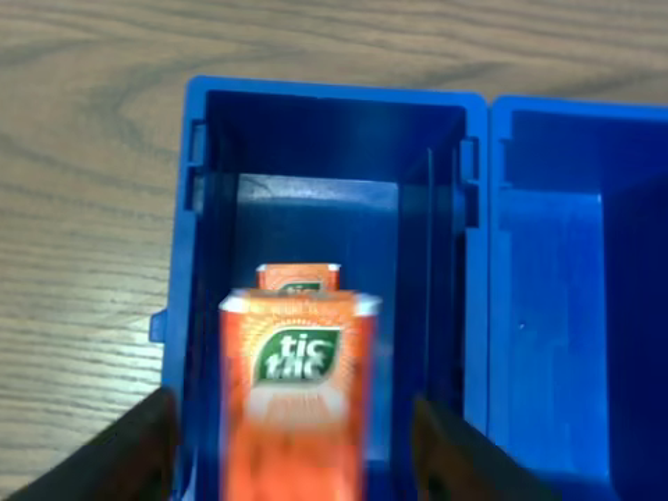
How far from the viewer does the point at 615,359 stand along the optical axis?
220 millimetres

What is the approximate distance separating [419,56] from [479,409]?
18.1cm

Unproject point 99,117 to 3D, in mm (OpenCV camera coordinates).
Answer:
(-120, -68, 219)

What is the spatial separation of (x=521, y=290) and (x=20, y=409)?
245 millimetres

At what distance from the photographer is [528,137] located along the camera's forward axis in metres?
0.17

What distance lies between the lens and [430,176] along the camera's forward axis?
0.594ft

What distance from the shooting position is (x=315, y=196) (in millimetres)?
222

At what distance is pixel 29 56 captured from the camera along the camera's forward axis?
0.22 meters

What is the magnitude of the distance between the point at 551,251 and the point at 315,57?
153mm

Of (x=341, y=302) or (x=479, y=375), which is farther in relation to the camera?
(x=479, y=375)

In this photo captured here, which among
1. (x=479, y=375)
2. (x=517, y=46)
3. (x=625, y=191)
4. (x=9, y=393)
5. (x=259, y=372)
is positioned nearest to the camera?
(x=259, y=372)

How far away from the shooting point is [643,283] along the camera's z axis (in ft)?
0.68

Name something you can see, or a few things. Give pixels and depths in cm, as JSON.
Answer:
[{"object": "small orange plastic candy box", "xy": [298, 383], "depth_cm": 11.2}]

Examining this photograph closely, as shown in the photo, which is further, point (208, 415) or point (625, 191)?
point (625, 191)

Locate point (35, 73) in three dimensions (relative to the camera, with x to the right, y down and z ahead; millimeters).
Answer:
(-155, -93, 219)

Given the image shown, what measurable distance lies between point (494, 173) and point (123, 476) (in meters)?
0.13

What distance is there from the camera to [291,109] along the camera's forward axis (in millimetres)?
155

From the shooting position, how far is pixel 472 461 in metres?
0.07
